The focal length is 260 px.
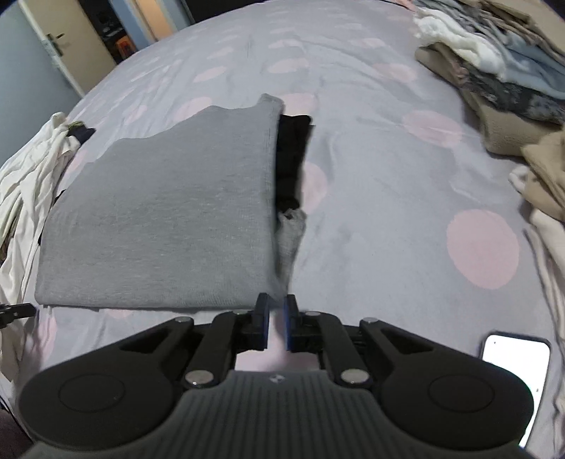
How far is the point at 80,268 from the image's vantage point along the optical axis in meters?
0.258

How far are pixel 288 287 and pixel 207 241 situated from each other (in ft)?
0.276

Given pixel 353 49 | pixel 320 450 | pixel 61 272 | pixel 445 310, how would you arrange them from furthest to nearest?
pixel 353 49, pixel 61 272, pixel 445 310, pixel 320 450

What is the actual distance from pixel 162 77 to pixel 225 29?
1.187ft

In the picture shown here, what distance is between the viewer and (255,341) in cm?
9.1

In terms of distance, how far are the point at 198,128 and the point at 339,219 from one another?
23.3 cm

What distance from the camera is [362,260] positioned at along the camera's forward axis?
187mm

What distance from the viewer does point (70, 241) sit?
28.4 cm

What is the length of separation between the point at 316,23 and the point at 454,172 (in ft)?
1.969

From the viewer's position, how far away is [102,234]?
272 millimetres

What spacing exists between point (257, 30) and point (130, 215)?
66.5cm

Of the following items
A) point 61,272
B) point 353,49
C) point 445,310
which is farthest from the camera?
point 353,49

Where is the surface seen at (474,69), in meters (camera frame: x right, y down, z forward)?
(0.196, -0.169, 0.169)

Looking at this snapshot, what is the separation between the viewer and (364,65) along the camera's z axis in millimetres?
334

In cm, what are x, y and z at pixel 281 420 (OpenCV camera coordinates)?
(0.1, 3.6, 4.3)

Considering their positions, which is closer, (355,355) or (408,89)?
(355,355)

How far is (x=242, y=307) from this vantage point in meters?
0.186

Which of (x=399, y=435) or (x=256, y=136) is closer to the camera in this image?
(x=399, y=435)

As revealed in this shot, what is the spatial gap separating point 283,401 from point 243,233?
17.5cm

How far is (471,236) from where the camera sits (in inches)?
6.63

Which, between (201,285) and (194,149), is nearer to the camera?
(201,285)

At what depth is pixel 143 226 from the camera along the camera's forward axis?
0.258m

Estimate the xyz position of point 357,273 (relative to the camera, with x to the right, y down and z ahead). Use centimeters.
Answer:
(5.6, 2.6, 18.3)
